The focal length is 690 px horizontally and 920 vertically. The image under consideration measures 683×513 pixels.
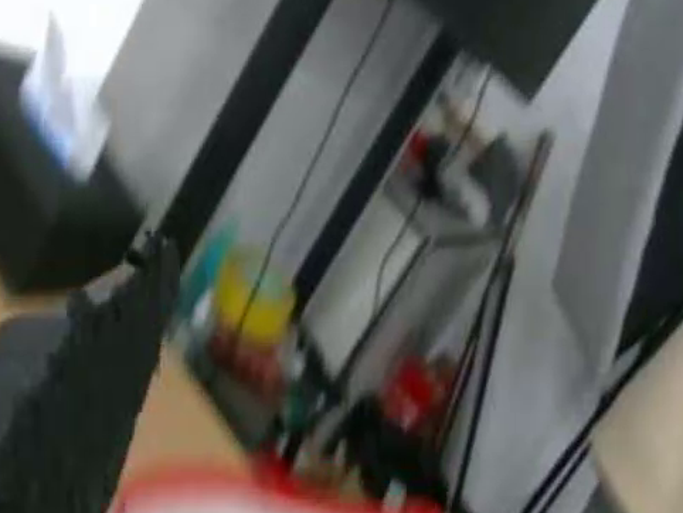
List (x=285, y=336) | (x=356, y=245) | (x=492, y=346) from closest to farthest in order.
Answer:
(x=285, y=336) < (x=356, y=245) < (x=492, y=346)

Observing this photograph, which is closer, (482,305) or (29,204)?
(29,204)

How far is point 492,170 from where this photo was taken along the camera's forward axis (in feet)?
7.546

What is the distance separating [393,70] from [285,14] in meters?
0.423

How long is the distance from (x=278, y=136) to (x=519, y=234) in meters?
1.610

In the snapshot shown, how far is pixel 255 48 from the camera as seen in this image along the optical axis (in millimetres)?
891

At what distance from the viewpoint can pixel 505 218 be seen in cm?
238.8

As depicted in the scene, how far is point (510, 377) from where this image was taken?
275.7 centimetres

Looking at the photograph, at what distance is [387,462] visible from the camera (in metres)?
2.345

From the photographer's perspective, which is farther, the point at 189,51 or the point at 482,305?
the point at 482,305

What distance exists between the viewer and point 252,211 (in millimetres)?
1205

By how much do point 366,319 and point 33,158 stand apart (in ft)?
4.042

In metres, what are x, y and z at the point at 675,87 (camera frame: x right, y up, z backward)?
(0.678, 0.259, -1.334)

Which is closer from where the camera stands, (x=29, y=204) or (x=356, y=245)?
(x=29, y=204)

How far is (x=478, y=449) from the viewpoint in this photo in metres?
2.831

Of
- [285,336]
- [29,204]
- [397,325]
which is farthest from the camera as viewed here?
[397,325]

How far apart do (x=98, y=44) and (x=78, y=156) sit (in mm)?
180

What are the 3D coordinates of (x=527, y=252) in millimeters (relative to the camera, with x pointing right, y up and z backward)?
(755, 11, -2716)

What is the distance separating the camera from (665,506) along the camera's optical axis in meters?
0.818

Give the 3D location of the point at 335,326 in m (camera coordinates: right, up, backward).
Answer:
(-0.012, -0.139, -1.821)

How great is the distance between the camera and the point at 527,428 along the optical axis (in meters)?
2.720

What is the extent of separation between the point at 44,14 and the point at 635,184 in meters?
1.155

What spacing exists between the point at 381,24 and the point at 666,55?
673 mm
